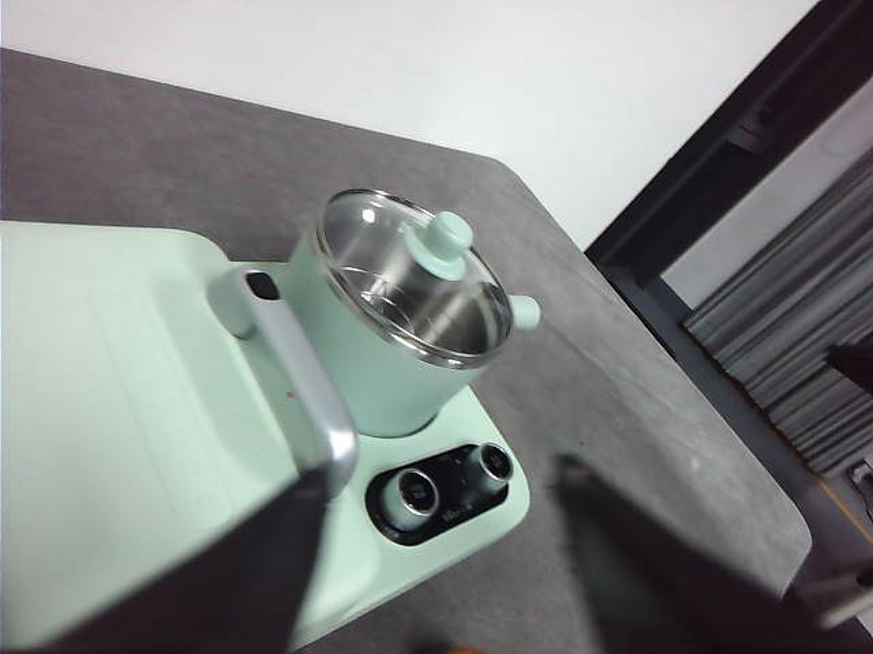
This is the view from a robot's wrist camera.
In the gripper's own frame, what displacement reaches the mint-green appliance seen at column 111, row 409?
Left by 15.6 centimetres, down by 6.5 centimetres, forward by 15.2 centimetres.
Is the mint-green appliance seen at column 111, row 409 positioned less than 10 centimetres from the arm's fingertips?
No.
